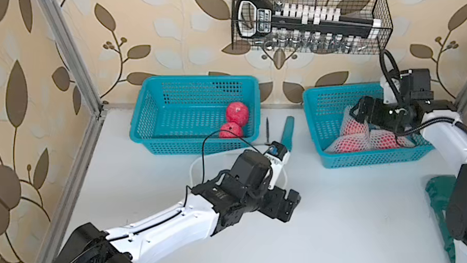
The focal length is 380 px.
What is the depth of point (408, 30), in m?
1.052
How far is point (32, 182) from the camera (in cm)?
94.4
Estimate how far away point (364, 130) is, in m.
1.075
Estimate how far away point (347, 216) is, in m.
0.981
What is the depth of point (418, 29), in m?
1.046
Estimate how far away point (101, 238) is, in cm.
48.1
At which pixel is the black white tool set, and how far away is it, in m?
(257, 15), 0.851 m
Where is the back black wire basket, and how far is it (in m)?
(298, 9), 0.829 m
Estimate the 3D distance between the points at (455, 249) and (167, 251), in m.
0.464
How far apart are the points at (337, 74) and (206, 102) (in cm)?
41.5
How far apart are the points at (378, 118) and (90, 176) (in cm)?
79.7
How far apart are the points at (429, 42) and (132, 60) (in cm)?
86.1
